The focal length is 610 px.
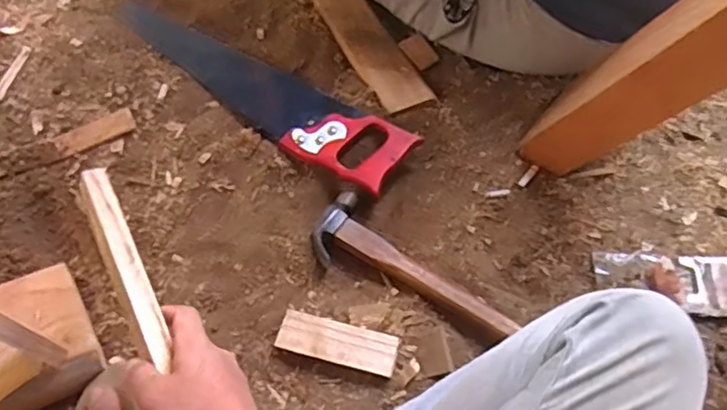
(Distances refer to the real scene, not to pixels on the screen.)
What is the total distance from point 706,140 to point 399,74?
0.397m

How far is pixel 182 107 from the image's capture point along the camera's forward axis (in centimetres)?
76.2

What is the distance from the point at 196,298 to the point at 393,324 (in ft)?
0.705

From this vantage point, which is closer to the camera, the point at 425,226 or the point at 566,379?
the point at 566,379

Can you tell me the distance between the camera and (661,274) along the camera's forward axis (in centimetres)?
67.1

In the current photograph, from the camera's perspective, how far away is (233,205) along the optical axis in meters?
0.705

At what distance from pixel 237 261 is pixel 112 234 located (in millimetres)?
200

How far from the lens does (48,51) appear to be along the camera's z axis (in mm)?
799

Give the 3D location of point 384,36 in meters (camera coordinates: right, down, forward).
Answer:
(0.028, -0.230, 0.834)

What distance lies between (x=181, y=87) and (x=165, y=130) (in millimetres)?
66

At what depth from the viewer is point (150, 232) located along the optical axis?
0.685 m

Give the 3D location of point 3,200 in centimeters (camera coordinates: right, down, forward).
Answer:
(-41.1, -0.6, 68.3)

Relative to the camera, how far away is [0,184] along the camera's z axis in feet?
2.258

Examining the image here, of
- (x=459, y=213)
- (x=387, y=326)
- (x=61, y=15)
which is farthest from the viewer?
(x=61, y=15)

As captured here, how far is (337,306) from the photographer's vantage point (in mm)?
665

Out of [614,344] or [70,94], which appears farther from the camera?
[70,94]

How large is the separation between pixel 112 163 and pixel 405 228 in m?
0.363

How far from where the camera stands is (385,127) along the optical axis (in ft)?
2.375

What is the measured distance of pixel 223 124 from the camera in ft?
2.488

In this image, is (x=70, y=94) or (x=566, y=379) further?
(x=70, y=94)

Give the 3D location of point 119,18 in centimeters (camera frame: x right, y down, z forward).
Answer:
(-33.4, -25.5, 82.7)

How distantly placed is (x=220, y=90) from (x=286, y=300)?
0.296 m

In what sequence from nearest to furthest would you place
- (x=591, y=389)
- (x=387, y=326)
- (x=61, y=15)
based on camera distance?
(x=591, y=389)
(x=387, y=326)
(x=61, y=15)
